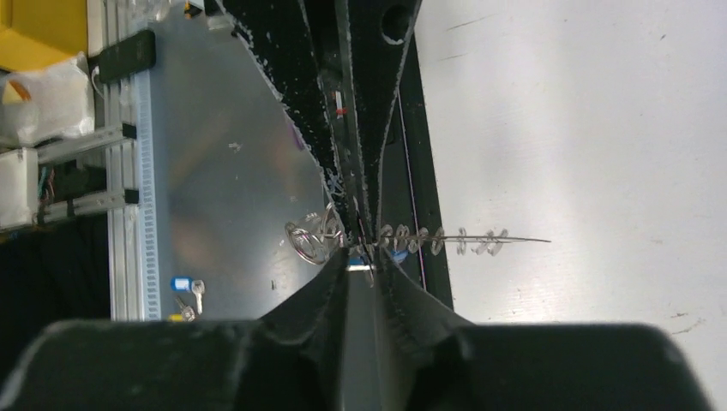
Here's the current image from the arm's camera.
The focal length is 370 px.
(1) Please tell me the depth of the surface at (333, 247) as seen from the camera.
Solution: 53.0 centimeters.
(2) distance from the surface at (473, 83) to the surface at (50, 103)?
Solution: 244.1 centimeters.
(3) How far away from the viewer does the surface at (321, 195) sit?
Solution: 54.5 centimeters.
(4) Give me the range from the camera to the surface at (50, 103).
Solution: 200.4 centimeters.
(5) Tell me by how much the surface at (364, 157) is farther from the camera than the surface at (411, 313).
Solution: 3.7 centimeters.
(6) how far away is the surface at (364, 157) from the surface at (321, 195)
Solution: 43.3 centimeters.
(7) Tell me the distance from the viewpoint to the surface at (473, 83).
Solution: 48.0 centimeters.
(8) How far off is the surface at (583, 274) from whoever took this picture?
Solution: 42.1 centimeters.
